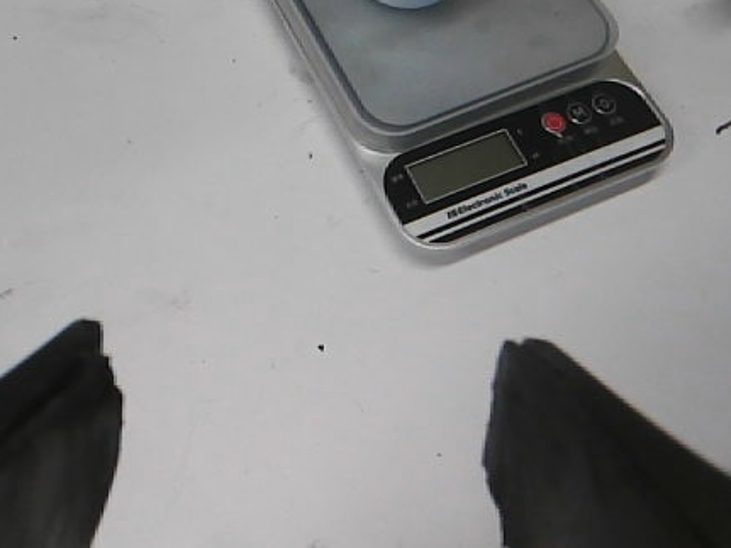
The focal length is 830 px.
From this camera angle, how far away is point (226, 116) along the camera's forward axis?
0.403m

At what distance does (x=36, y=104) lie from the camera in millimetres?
394

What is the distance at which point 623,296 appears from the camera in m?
0.388

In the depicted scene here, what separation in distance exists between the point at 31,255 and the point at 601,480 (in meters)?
0.324

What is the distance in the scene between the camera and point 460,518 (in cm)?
34.2

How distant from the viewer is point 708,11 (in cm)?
46.2

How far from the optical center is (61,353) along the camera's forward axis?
0.329 feet

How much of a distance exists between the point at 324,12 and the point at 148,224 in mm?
130

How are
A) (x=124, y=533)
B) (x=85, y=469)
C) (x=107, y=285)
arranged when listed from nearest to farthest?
(x=85, y=469) → (x=124, y=533) → (x=107, y=285)

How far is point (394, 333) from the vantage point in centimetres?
36.8

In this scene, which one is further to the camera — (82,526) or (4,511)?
(82,526)

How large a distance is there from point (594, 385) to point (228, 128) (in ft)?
1.068

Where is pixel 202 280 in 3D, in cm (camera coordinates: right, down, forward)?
(-7.2, 0.3, 36.8)

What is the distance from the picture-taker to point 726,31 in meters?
0.457

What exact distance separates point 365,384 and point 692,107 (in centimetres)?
22.7

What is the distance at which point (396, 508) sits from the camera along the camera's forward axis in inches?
13.41

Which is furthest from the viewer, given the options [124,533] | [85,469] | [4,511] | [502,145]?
[502,145]

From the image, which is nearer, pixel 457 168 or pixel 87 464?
pixel 87 464

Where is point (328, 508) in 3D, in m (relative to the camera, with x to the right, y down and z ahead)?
(-0.015, 0.091, 0.338)

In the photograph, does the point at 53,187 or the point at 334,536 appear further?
the point at 53,187

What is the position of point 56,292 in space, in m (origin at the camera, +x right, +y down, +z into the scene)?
(-0.134, 0.008, 0.359)

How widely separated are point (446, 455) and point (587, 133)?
0.537 ft

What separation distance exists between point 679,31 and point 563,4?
0.087 metres
